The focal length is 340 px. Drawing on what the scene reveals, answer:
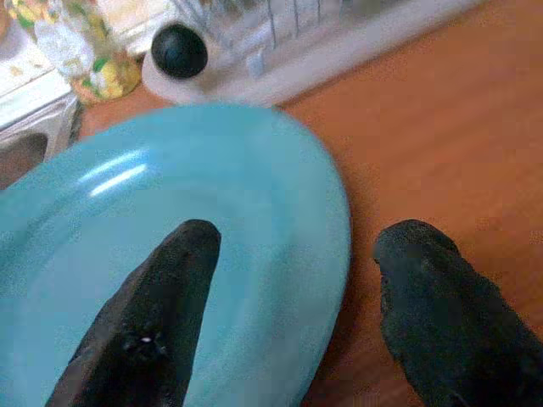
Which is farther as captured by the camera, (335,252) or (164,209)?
(164,209)

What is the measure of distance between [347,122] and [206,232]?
0.499ft

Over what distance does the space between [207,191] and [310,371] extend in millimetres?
128

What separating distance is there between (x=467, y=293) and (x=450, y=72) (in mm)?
199

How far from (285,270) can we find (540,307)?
0.09 metres

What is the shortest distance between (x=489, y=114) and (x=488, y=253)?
0.290ft

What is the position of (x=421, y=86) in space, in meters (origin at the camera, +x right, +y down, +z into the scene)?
(0.098, -0.074, 0.221)

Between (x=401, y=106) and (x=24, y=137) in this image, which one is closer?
(x=401, y=106)

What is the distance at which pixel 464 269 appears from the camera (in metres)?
0.07

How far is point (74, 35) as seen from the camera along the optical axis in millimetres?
359

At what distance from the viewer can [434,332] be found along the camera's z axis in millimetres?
70

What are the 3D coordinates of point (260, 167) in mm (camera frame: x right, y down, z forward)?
(-5, -17, 178)

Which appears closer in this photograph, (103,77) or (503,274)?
(503,274)

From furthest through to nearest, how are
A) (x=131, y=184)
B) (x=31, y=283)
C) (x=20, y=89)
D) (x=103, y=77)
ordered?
(x=20, y=89), (x=103, y=77), (x=131, y=184), (x=31, y=283)

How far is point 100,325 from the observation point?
0.06 m

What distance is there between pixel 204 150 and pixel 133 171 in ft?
0.18

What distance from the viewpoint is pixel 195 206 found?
0.647 feet

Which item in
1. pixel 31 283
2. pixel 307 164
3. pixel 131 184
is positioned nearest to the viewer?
pixel 307 164

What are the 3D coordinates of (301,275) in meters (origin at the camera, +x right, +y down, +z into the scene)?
(0.011, 0.027, 0.125)

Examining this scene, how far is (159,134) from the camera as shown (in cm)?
22.5

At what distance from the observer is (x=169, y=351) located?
0.06m

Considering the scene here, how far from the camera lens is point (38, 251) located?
0.677 ft

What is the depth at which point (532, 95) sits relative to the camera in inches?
7.10
